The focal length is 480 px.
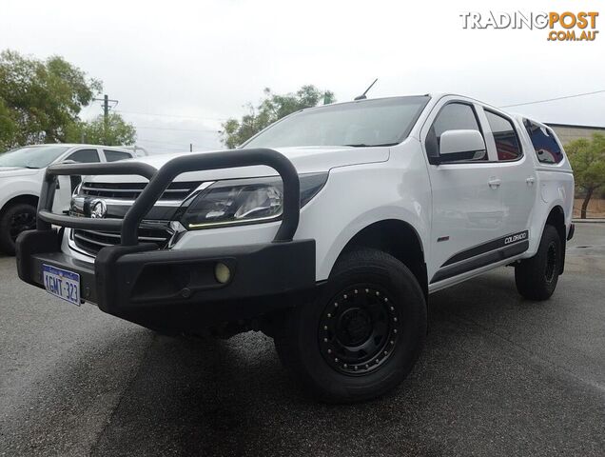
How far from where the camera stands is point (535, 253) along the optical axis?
4.29 m

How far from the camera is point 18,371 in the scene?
9.34 ft

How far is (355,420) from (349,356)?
0.98 ft

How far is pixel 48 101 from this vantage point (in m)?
25.4

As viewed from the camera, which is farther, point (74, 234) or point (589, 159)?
point (589, 159)

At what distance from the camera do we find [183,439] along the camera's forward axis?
2.13m

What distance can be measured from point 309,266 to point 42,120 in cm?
2739

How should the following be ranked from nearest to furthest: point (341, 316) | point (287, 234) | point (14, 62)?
point (287, 234) < point (341, 316) < point (14, 62)

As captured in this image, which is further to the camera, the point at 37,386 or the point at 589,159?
the point at 589,159

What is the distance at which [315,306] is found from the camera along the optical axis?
2.23 metres

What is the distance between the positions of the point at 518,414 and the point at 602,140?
2626cm

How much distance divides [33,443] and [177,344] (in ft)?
4.31

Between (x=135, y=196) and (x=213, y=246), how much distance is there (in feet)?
1.88

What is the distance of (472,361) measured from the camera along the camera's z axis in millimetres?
3059

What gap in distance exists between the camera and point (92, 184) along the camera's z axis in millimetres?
2635

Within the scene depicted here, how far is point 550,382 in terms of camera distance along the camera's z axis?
2768 millimetres

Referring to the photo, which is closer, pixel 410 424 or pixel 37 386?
pixel 410 424

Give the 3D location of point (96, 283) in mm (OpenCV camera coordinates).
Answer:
(-813, 216, 1898)

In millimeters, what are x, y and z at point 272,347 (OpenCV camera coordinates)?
(-206, 815, 3311)

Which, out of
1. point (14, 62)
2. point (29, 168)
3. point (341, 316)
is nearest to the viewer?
point (341, 316)

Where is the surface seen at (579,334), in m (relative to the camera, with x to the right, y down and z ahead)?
(2.12, 0.81, 3.69)

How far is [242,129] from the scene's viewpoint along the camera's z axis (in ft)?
148

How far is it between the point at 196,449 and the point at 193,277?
0.76 metres
